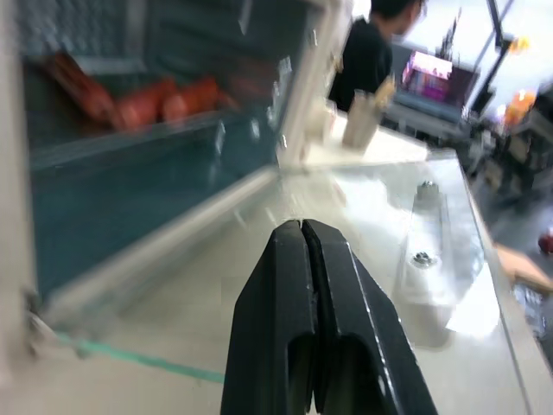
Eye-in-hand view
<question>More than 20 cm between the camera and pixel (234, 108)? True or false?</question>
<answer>true</answer>
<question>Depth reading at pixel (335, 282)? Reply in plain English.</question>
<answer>The camera is 6.6 cm from pixel (335, 282).</answer>
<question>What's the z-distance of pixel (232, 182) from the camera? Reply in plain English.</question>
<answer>37.3 cm from the camera.</answer>
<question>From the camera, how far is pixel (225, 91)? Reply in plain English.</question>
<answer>It's roughly 37.4 cm from the lens.</answer>
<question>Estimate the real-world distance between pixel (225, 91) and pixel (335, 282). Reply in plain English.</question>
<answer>Roughly 34.7 cm.</answer>
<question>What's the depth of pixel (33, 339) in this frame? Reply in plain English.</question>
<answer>Around 14.5 cm.</answer>
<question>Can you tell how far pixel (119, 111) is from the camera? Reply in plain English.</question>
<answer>It's 32.2 cm away.</answer>
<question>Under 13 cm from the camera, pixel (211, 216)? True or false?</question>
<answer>false</answer>
